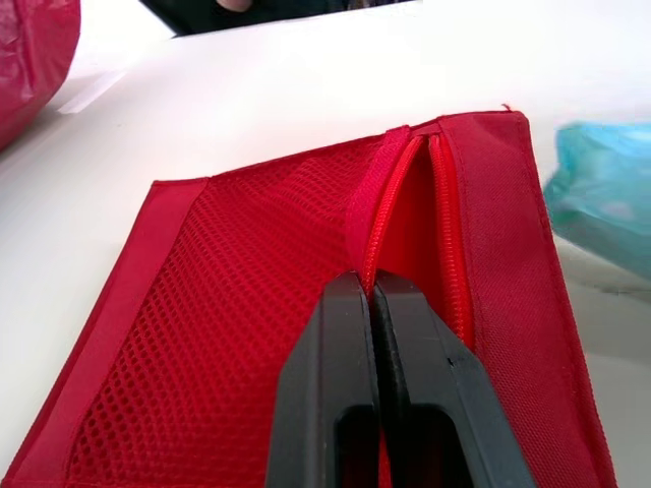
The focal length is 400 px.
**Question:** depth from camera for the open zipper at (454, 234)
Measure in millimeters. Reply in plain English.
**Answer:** 107 millimetres from the camera.

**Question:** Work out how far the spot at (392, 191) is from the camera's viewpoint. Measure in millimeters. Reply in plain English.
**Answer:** The camera is 114 millimetres from the spot at (392, 191).

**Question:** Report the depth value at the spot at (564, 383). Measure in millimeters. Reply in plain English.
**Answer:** It's 92 millimetres away.

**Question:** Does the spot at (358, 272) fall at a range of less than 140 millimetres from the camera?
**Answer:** yes

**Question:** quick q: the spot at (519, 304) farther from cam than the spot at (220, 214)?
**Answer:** no

